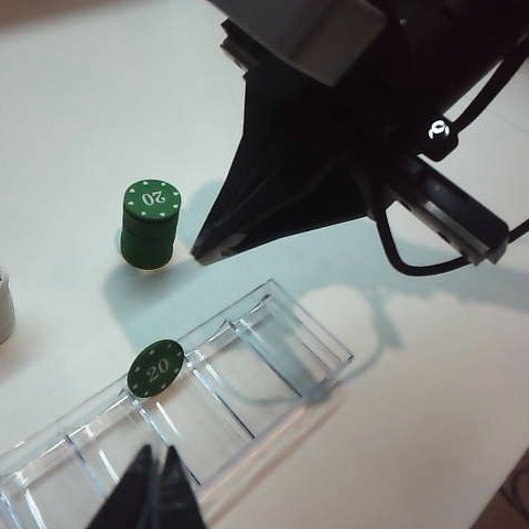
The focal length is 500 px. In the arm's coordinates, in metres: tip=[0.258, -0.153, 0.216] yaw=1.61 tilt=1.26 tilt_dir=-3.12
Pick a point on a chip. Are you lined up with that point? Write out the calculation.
Chip: pixel (154, 368)
Going straight down, the gripper lands: below the image
Offset right in the image ≈ -0.013 m
Offset up in the image ≈ 0.115 m
Image right, in the arm's axes = (cos(yaw), sin(yaw)) = (cos(1.61), sin(1.61)) = (-0.039, 0.999)
Image up, in the arm's axes = (-sin(yaw), cos(yaw)) = (-0.999, -0.039)
Move = offset right × image right + offset up × image up = -0.013 × (-0.039, 0.999) + 0.115 × (-0.999, -0.039) = (-0.114, -0.017) m
New position = tip + move = (0.258, -0.153) + (-0.114, -0.017) = (0.144, -0.170) m
Distance to move = √((-0.114)² + (-0.017)²) = 0.115 m
Lined up (within 0.02 m)? 0.115 ≥ 0.02, so no
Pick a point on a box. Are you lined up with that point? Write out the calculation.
Box: pixel (284, 343)
Going straight down, the gripper lands: below the image
Offset right in the image ≈ 0.071 m
Offset up in the image ≈ 0.155 m
Image right, in the arm's axes = (cos(yaw), sin(yaw)) = (cos(1.61), sin(1.61)) = (-0.039, 0.999)
Image up, in the arm's axes = (-sin(yaw), cos(yaw)) = (-0.999, -0.039)
Move = offset right × image right + offset up × image up = 0.071 × (-0.039, 0.999) + 0.155 × (-0.999, -0.039) = (-0.158, 0.065) m
New position = tip + move = (0.258, -0.153) + (-0.158, 0.065) = (0.100, -0.088) m
Distance to move = √((-0.158)² + 0.065²) = 0.171 m
Lined up (within 0.02 m)? 0.171 ≥ 0.02, so no
